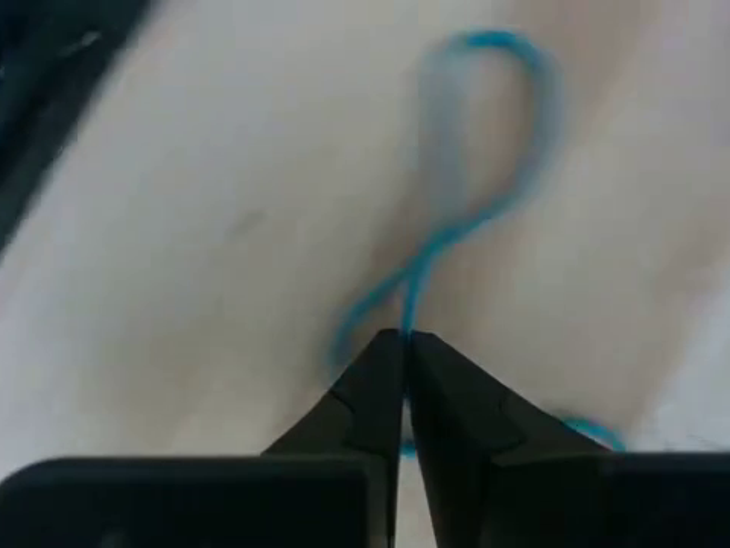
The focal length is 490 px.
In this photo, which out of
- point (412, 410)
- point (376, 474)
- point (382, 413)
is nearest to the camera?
point (376, 474)

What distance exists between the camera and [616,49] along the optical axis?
10.4cm

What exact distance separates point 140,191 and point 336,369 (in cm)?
5.4

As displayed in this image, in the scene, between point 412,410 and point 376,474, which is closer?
point 376,474

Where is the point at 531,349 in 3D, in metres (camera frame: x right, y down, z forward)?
(0.035, 0.016, 0.104)

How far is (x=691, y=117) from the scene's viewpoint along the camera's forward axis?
10.5 centimetres

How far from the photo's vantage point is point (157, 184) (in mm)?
100

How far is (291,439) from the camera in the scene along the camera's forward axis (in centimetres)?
6.2

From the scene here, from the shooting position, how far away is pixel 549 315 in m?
0.10

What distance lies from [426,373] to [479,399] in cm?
1.4

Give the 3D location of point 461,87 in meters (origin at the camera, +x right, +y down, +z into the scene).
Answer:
(0.020, -0.039, 0.103)

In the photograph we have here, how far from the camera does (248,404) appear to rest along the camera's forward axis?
101mm

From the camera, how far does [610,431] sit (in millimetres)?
105

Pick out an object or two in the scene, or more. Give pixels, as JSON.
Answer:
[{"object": "blue rubber band", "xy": [469, 168]}]

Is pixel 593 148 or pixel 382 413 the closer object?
pixel 382 413

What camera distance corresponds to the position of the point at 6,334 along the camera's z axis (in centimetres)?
10.0

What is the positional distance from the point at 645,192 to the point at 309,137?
0.236 ft

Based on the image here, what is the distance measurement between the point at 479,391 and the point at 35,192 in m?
0.09
